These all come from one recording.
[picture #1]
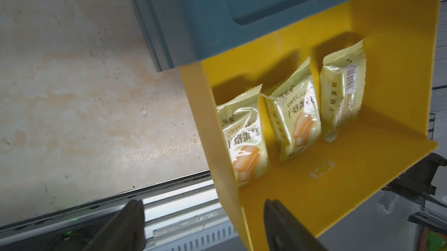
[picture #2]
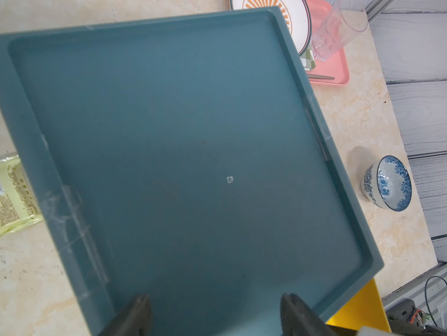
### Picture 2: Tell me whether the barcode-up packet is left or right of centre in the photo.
left

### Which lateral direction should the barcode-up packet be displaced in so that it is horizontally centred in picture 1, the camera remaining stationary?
left

